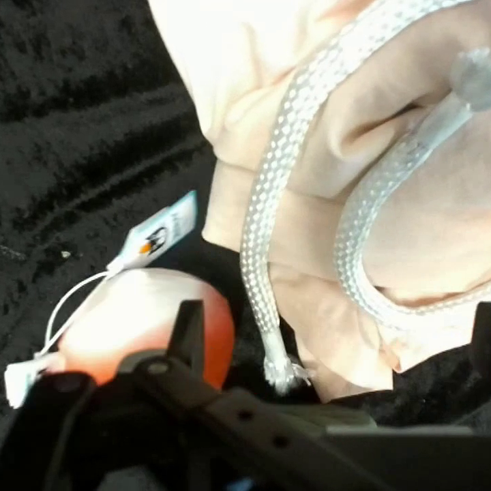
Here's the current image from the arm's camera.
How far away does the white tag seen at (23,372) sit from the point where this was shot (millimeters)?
230 mm
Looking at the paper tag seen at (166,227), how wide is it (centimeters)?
2.0 cm
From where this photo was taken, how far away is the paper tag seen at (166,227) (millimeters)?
271 mm
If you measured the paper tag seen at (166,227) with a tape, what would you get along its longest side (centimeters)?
6.0 cm
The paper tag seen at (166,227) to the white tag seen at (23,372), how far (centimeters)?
9.9 cm
